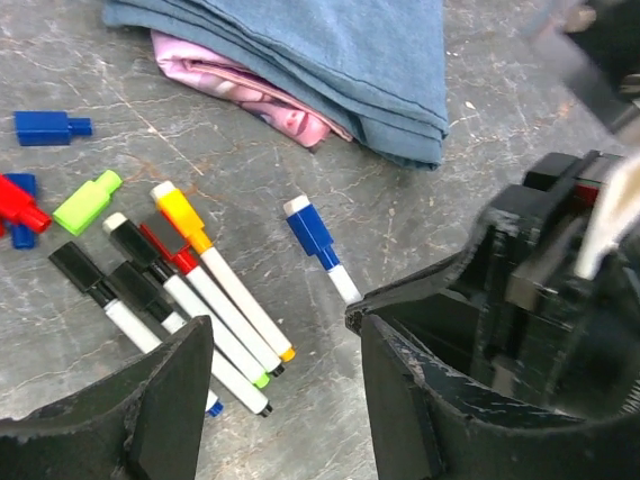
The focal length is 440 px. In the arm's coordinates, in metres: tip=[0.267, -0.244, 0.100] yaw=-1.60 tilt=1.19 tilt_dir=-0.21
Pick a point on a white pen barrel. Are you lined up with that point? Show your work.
White pen barrel: pixel (197, 275)
Where the gripper would land, going straight down: (222, 348)
Gap right in the picture ~ -0.015 m
Gap up in the picture ~ 0.036 m
Picture right, in the arm's axes = (cos(yaw), sin(yaw)) = (cos(-1.60), sin(-1.60)) = (-0.029, -1.000)
Picture up, in the arm's axes = (-sin(yaw), cos(yaw)) = (1.000, -0.029)
Move = gap right * picture right + gap up * picture up = -0.015 * (-0.029, -1.000) + 0.036 * (1.000, -0.029) = (0.036, 0.014) m
Goal = tip + move = (0.267, -0.244) + (0.036, 0.014) = (0.303, -0.230) m
Length of the move = sqrt(0.036**2 + 0.014**2) = 0.039 m
Lined up (within 0.02 m)? 0.039 >= 0.02, so no
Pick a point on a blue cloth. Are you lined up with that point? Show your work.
Blue cloth: pixel (364, 61)
Where the gripper would land, going straight down: (222, 348)
Gap right in the picture ~ 0.072 m
Gap up in the picture ~ 0.168 m
Picture right, in the arm's axes = (cos(yaw), sin(yaw)) = (cos(-1.60), sin(-1.60)) = (-0.029, -1.000)
Picture up, in the arm's axes = (-sin(yaw), cos(yaw)) = (1.000, -0.029)
Move = gap right * picture right + gap up * picture up = 0.072 * (-0.029, -1.000) + 0.168 * (1.000, -0.029) = (0.166, -0.077) m
Goal = tip + move = (0.267, -0.244) + (0.166, -0.077) = (0.433, -0.321) m
Length of the move = sqrt(0.166**2 + (-0.077)**2) = 0.183 m
Lined up (within 0.02 m)? 0.183 >= 0.02, so no
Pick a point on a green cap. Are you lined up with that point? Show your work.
Green cap: pixel (109, 180)
Where the gripper would land, going straight down: (222, 348)
Gap right in the picture ~ -0.060 m
Gap up in the picture ~ 0.078 m
Picture right, in the arm's axes = (cos(yaw), sin(yaw)) = (cos(-1.60), sin(-1.60)) = (-0.029, -1.000)
Picture up, in the arm's axes = (-sin(yaw), cos(yaw)) = (1.000, -0.029)
Move = gap right * picture right + gap up * picture up = -0.060 * (-0.029, -1.000) + 0.078 * (1.000, -0.029) = (0.080, 0.058) m
Goal = tip + move = (0.267, -0.244) + (0.080, 0.058) = (0.347, -0.186) m
Length of the move = sqrt(0.080**2 + 0.058**2) = 0.099 m
Lined up (within 0.02 m)? 0.099 >= 0.02, so no
